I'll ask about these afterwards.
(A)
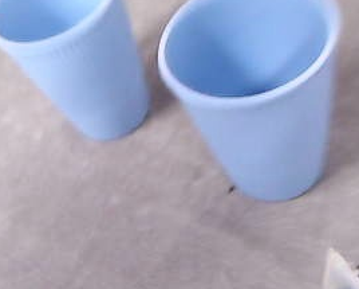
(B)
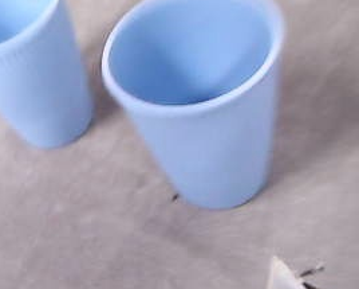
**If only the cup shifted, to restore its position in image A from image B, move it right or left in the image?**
right

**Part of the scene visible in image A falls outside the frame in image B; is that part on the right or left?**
left

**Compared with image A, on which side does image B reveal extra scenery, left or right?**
right

